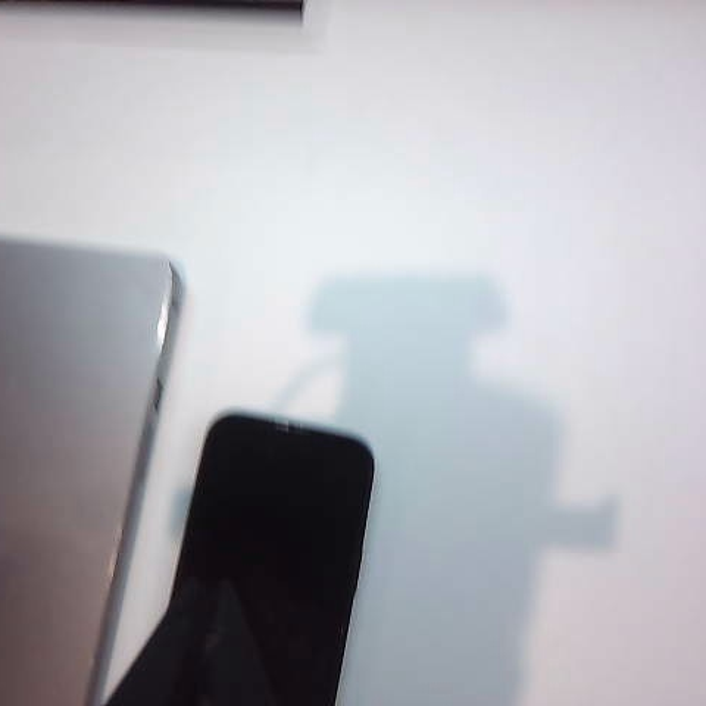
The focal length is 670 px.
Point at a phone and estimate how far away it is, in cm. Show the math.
Location: (275, 522)
Edges: (183, 544), (358, 577)
Size in pixels = sqrt((358 - 183)**2 + (577 - 544)**2) = 178 px
Actual size ~ 7.9 cm
Depth = focal length * actual size / size in pixels = 670 * 7.9 / 178 = 29.7 cm
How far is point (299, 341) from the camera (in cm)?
32.4
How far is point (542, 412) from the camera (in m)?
0.30
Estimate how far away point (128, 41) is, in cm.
36.9
